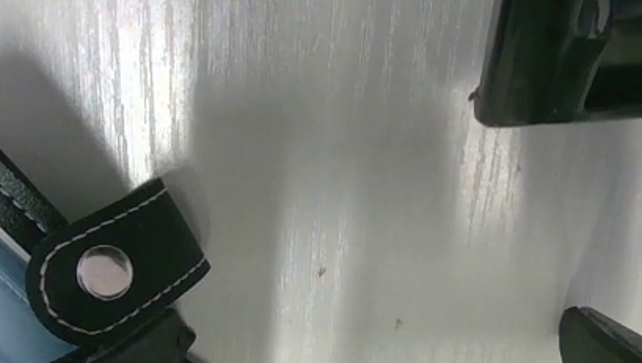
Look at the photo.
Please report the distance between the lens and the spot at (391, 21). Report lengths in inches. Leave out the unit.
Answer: 5.3
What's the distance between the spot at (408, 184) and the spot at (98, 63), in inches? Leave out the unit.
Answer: 2.6
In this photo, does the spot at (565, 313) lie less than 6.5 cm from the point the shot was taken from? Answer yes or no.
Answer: No.
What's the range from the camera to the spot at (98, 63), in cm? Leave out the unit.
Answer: 13.9
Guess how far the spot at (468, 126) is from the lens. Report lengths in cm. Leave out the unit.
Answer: 13.7
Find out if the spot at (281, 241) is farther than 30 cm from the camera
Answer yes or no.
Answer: No.
